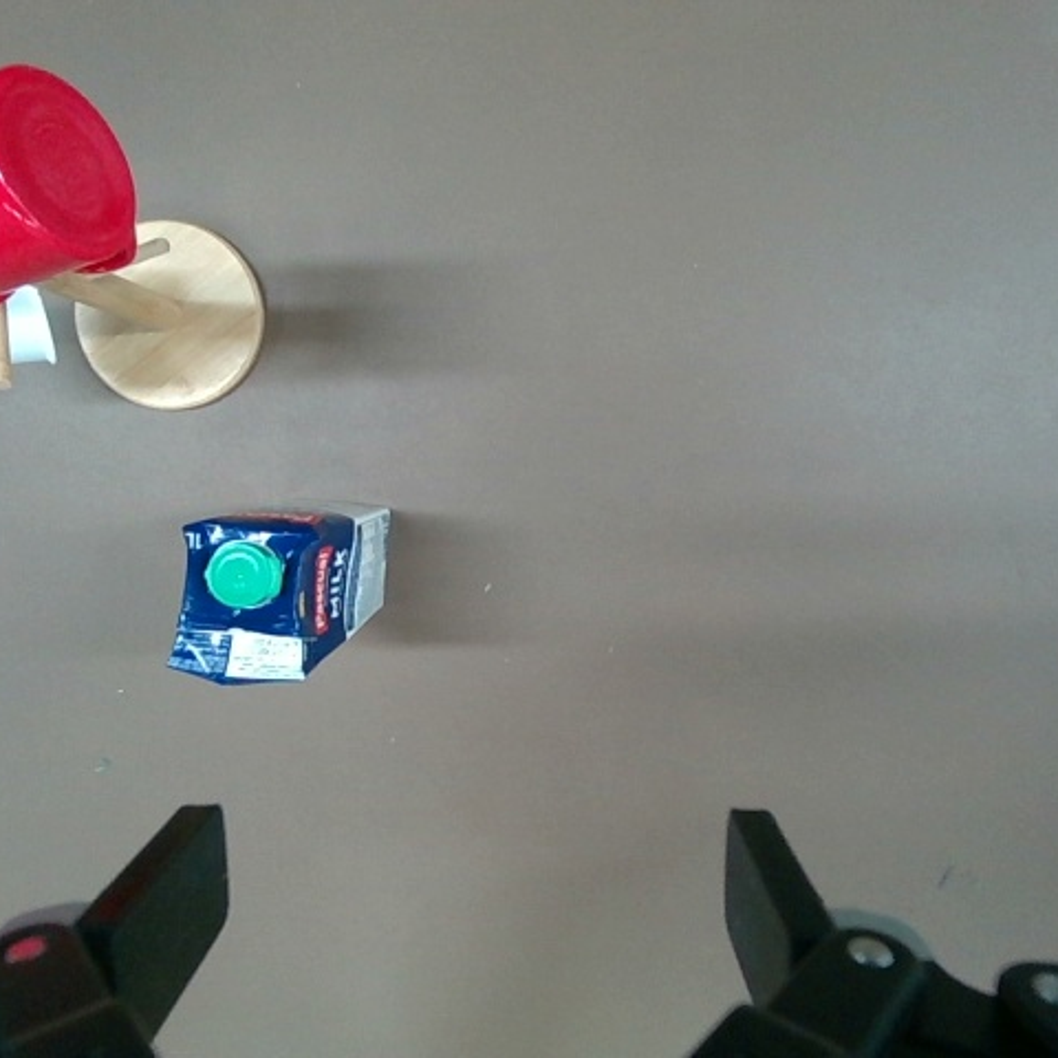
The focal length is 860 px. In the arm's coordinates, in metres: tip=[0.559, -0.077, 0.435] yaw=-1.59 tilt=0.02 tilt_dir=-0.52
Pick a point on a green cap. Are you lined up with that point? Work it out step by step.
Green cap: pixel (245, 571)
Spot straight below the gripper: (508, 585)
Offset right in the image ~ -0.121 m
Offset up in the image ~ 0.033 m
Image right, in the arm's axes = (cos(yaw), sin(yaw)) = (cos(-1.59), sin(-1.59)) = (-0.019, -1.000)
Image up, in the arm's axes = (-sin(yaw), cos(yaw)) = (1.000, -0.019)
Move = offset right * image right + offset up * image up = -0.121 * (-0.019, -1.000) + 0.033 * (1.000, -0.019) = (0.035, 0.120) m
Target = tip + move = (0.559, -0.077) + (0.035, 0.120) = (0.594, 0.043) m
Distance to move = sqrt(0.035**2 + 0.120**2) = 0.125 m
Lined up (within 0.02 m)? 0.125 >= 0.02, so no
